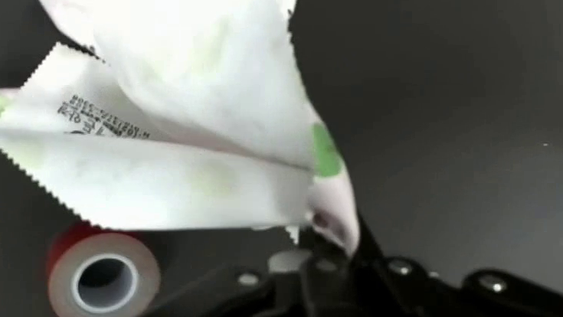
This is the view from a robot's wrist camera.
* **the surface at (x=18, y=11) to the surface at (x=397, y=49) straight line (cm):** 20.2
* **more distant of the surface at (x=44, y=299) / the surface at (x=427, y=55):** surface at (x=427, y=55)
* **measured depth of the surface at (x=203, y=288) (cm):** 11.6
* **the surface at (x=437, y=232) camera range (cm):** 38.5
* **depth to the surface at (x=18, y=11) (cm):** 23.8
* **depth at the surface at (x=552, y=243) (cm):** 44.0
